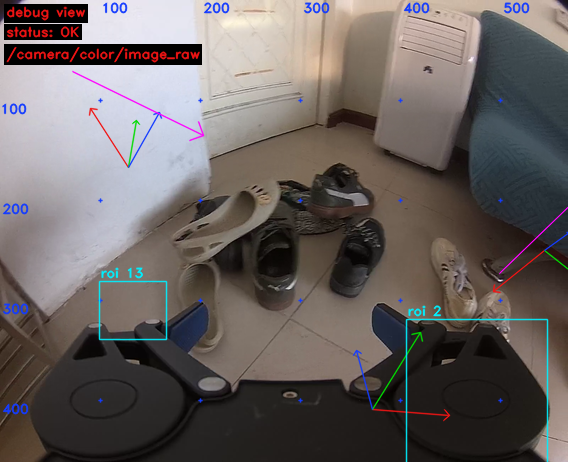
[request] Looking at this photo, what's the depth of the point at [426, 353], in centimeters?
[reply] 7.1
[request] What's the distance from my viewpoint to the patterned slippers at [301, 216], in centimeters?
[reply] 66.4
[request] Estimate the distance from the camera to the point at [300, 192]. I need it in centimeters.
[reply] 71.7
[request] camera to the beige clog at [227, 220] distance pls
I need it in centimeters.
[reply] 52.8
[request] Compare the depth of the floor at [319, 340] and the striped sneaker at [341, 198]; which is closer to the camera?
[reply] floor
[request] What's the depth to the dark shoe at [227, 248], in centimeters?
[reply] 51.4
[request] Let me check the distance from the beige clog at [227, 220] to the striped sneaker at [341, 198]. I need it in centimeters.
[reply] 26.7
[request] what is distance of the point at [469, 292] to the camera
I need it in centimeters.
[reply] 49.7
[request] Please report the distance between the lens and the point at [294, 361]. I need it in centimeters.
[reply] 43.3
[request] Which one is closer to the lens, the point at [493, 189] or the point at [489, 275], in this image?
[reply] point at [493, 189]
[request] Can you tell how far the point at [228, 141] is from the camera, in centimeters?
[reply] 98.8
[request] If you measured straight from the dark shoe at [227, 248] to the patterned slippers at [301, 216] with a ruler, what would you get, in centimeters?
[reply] 22.6
